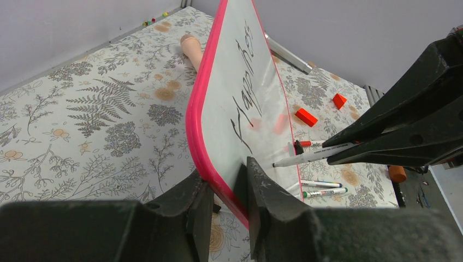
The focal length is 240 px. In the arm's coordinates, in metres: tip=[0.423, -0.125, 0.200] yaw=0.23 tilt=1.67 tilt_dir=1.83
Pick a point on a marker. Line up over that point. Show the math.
Marker: pixel (317, 155)
Where the gripper would land: (229, 163)
Error right in the picture ≈ 0.093 m
Error up in the picture ≈ 0.050 m
Picture right, in the arm's axes = (cos(yaw), sin(yaw)) = (cos(0.23), sin(0.23)) = (0.974, 0.228)
Picture up, in the arm's axes = (-sin(yaw), cos(yaw)) = (-0.228, 0.974)
Move = error right × picture right + error up × picture up = 0.093 × (0.974, 0.228) + 0.050 × (-0.228, 0.974) = (0.079, 0.070) m
Target = tip + move = (0.423, -0.125) + (0.079, 0.070) = (0.502, -0.055) m
Distance to move = √(0.079² + 0.070²) = 0.106 m
Already lined up (within 0.02 m)? 0.106 ≥ 0.02, so no
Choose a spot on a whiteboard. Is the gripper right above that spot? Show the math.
Whiteboard: pixel (238, 119)
Where the gripper would land: (229, 163)
Error right in the picture ≈ 0.003 m
Error up in the picture ≈ 0.031 m
Picture right, in the arm's axes = (cos(yaw), sin(yaw)) = (cos(0.23), sin(0.23)) = (0.974, 0.228)
Picture up, in the arm's axes = (-sin(yaw), cos(yaw)) = (-0.228, 0.974)
Move = error right × picture right + error up × picture up = 0.003 × (0.974, 0.228) + 0.031 × (-0.228, 0.974) = (-0.004, 0.031) m
Target = tip + move = (0.423, -0.125) + (-0.004, 0.031) = (0.419, -0.094) m
Distance to move = √((-0.004)² + 0.031²) = 0.031 m
Lined up (within 0.02 m)? 0.031 ≥ 0.02, so no
